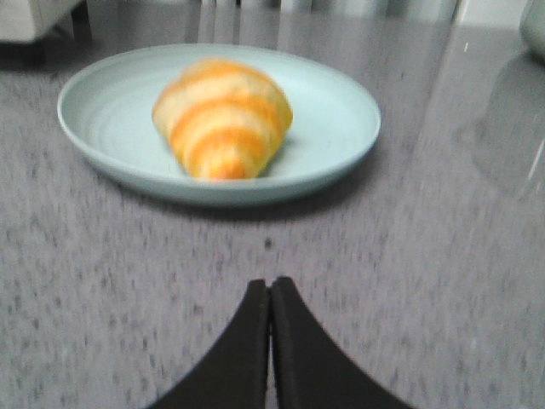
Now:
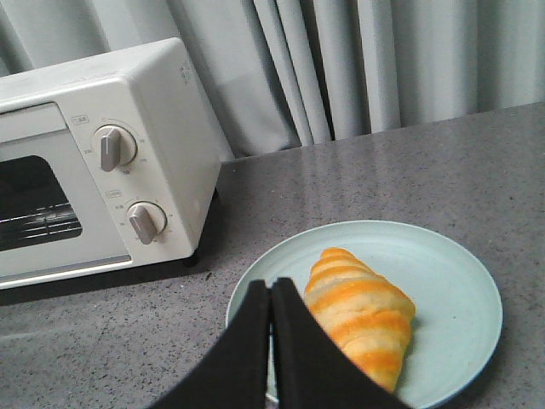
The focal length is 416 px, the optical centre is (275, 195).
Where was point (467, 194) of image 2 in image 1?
[362, 66]
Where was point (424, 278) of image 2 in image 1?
[306, 111]
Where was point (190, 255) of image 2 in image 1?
[30, 41]
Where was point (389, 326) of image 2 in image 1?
[262, 113]
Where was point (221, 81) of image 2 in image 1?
out of view
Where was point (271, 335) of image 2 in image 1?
on the gripper
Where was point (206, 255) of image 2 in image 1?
[56, 59]
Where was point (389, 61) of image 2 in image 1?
out of view
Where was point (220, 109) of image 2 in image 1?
out of view
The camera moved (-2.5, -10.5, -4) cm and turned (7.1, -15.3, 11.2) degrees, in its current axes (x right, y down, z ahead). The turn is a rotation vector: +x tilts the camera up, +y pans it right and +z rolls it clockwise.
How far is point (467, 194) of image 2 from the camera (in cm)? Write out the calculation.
In image 1: (362, 66)
Lens distortion: small
Without the rotation = (362, 66) rotated by (-7.1, 15.3, -11.2) degrees = (457, 86)
Parallax in y = 86 - 194 = -108 px
Pixels from centre = 86 - 195 = -109 px
Depth = (focal length * move down - pixels from centre * move ahead) / parallax = (416 * (-10.5) - (-109) * (-4)) / (-108) = (-4368 - 436) / (-108) = -4804 / (-108) = 44.5 cm
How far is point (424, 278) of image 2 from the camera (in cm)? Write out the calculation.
In image 1: (306, 111)
Lens distortion: small
Without the rotation = (306, 111) rotated by (-7.1, 15.3, -11.2) degrees = (408, 145)
Parallax in y = 145 - 278 = -133 px
Pixels from centre = 145 - 195 = -50 px
Depth = (focal length * move down - pixels from centre * move ahead) / parallax = (416 * (-10.5) - (-50) * (-4)) / (-133) = (-4368 - 200) / (-133) = -4568 / (-133) = 34.3 cm
